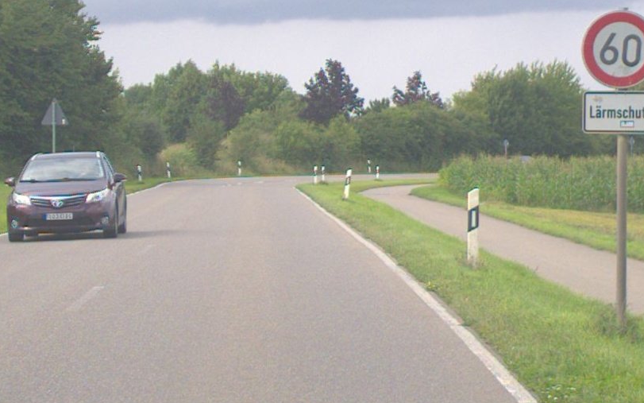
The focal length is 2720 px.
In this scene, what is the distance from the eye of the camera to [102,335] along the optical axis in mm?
20275

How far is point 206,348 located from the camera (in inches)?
753

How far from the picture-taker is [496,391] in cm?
1618

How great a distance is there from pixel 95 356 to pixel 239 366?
134 cm

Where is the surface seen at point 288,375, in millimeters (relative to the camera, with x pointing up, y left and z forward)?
(-1079, 208, 17011)

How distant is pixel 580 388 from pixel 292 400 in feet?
5.40

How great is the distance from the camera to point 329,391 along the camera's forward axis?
52.9 ft

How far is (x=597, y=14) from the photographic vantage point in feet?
68.1

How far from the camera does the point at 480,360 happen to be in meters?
18.3

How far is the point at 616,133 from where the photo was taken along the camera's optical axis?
20989 millimetres

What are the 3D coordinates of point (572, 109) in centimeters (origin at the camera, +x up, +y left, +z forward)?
(70, -193, 2100)

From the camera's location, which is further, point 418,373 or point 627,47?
point 627,47

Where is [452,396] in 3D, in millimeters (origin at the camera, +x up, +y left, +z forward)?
(-1121, -758, 15829)

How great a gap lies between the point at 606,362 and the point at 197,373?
8.47 feet

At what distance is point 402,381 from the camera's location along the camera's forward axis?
16.8 meters

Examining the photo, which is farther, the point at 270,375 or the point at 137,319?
the point at 137,319

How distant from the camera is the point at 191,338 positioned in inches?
788

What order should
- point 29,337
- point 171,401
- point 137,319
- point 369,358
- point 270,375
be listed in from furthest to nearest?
point 137,319, point 29,337, point 369,358, point 270,375, point 171,401

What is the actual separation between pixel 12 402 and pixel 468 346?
5043 mm

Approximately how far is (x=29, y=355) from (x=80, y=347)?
0.84 m

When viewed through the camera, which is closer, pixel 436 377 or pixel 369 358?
pixel 436 377

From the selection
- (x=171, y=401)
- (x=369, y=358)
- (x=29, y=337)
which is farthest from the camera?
(x=29, y=337)

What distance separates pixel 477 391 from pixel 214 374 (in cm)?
181
